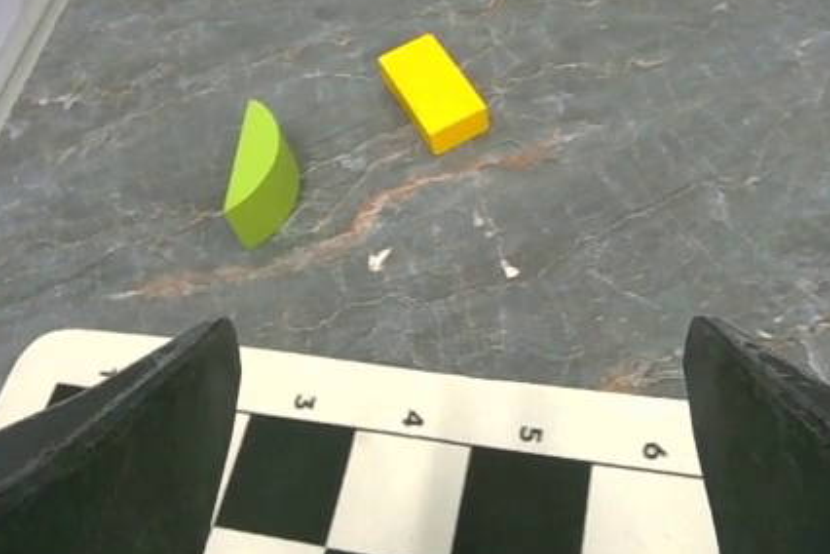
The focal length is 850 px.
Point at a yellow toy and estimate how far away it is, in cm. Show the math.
Location: (427, 82)
Edge pixels: (407, 111), (462, 74)
Size in pixels = sqrt((462 - 407)**2 + (111 - 74)**2) = 66 px
Real size ~ 2.6 cm
Depth = focal length * real size / size in pixels = 850 * 2.6 / 66 = 33.5 cm
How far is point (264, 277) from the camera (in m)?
0.304
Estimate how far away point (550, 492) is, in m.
0.245
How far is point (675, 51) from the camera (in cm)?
33.7
